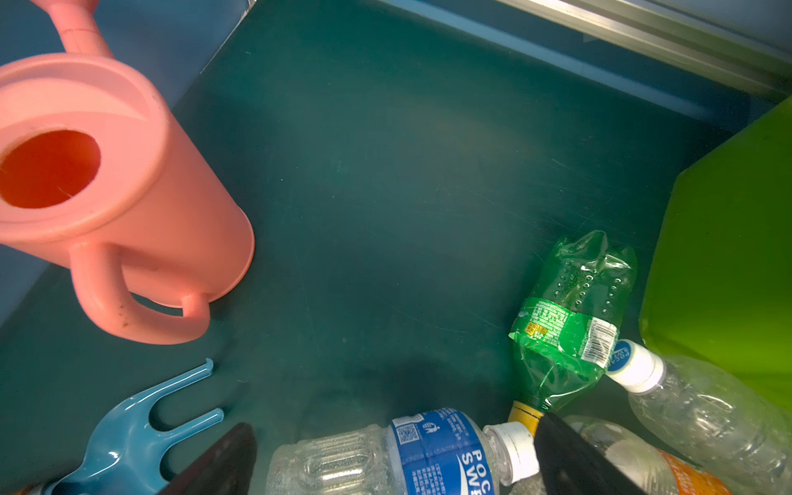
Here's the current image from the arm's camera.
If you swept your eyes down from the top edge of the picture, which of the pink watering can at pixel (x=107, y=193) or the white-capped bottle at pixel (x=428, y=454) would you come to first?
the pink watering can
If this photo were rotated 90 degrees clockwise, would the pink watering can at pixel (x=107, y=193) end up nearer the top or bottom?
top
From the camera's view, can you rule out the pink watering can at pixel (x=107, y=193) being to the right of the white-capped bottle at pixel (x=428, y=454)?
yes
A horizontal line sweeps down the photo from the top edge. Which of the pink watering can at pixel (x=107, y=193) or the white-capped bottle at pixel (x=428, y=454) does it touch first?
the pink watering can
